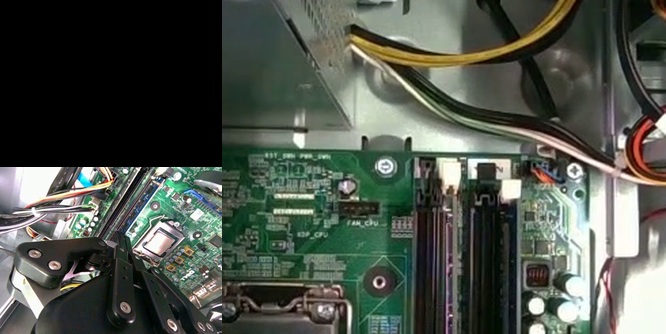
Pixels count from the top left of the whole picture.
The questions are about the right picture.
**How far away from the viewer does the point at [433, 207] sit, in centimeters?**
That's 20.2 cm.

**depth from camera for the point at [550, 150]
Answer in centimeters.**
Its depth is about 21.0 cm.

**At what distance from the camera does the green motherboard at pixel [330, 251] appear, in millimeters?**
I'd say 202 mm.

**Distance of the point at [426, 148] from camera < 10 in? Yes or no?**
Yes

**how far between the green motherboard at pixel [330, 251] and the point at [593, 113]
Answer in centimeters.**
About 12.0 cm.

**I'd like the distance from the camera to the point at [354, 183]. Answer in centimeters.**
Close to 20.3 cm.

